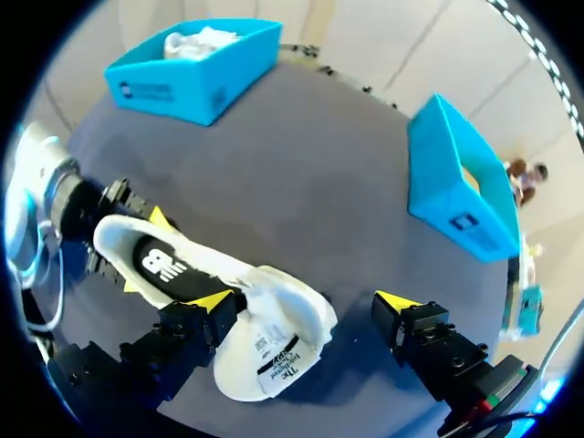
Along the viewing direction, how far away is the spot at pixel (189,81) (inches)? about 7.6 in
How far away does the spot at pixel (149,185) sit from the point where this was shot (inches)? about 9.3 in
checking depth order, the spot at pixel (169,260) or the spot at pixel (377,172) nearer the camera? the spot at pixel (169,260)
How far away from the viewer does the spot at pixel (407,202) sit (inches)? about 13.6 in
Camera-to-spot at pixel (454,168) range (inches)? about 8.9 in
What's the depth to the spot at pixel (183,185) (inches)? about 9.9 in
